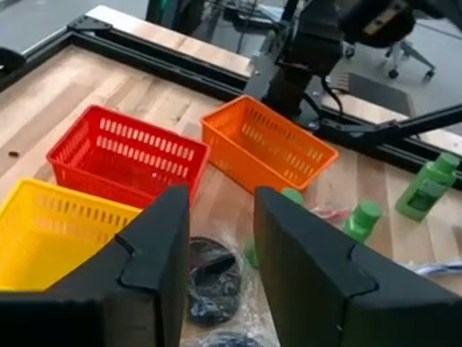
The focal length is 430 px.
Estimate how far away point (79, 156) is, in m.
0.501
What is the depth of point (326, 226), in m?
0.081
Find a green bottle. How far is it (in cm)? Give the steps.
Location: (433, 183)
Edges: (404, 214), (454, 155)
Size in pixels = sqrt((454 - 404)**2 + (214 - 155)**2) = 77 px
Physical size ~ 9.8 cm
Distance = focal length * physical size / size in pixels = 430 * 9.8 / 77 = 54.7 cm
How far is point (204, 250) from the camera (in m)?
0.434
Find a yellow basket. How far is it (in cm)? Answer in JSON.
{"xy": [52, 226], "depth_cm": 41.3}
